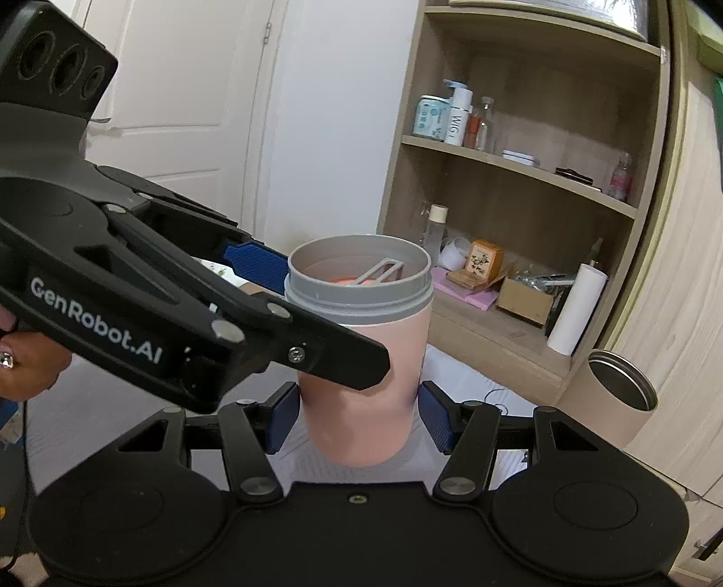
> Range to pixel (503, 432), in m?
0.085 meters
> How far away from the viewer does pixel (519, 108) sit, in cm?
64.7 centimeters
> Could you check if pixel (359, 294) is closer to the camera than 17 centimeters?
Yes
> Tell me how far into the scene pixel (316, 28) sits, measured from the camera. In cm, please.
97.7 centimeters
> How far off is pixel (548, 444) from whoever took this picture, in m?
0.065 meters
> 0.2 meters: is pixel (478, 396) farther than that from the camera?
Yes
